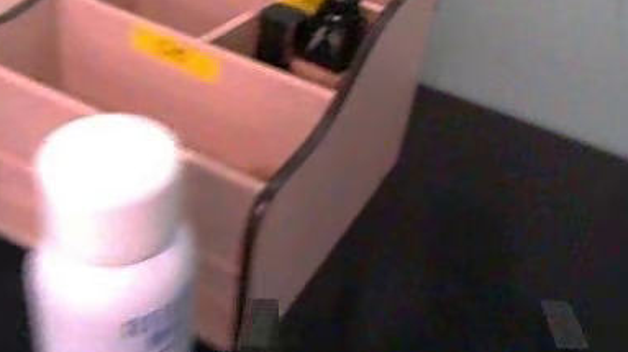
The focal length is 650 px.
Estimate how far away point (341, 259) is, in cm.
34.8
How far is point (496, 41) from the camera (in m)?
0.499
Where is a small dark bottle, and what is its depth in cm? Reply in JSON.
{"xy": [330, 36], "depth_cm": 29.6}
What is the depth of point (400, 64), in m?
0.348
